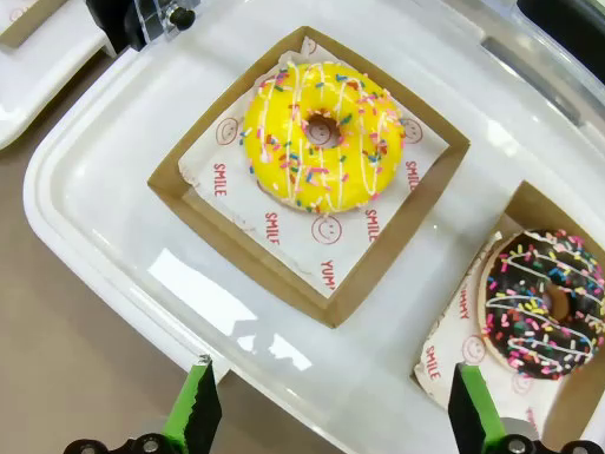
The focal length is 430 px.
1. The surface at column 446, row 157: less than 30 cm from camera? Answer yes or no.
Yes
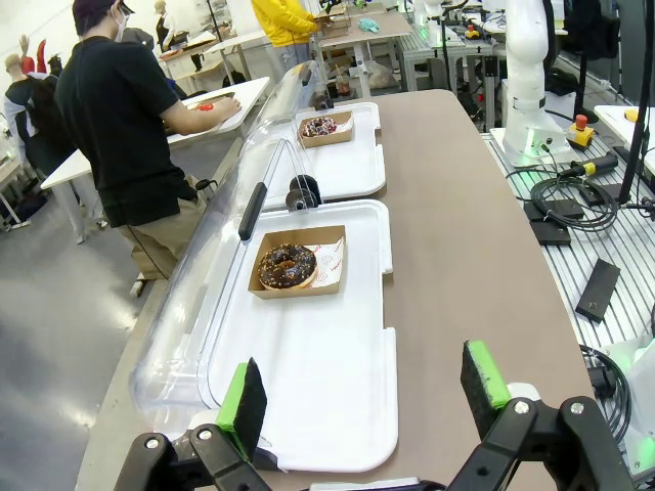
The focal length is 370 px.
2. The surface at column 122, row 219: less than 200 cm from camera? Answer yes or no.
Yes
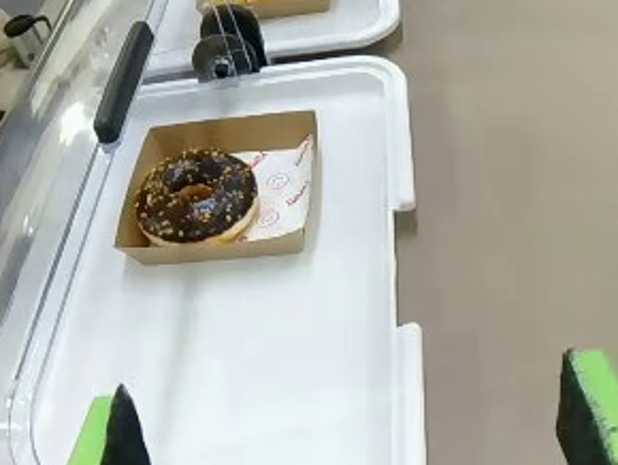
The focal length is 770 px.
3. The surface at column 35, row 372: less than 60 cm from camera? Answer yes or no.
Yes
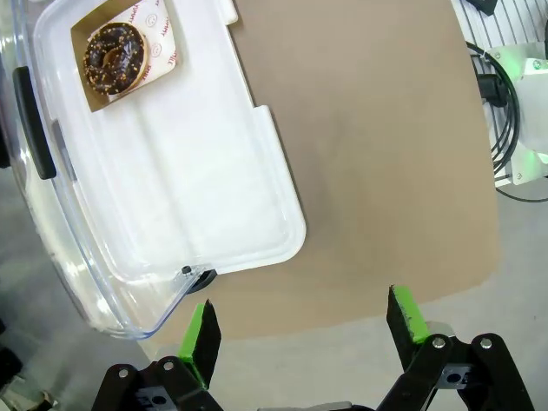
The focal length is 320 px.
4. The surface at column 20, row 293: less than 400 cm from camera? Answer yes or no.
Yes
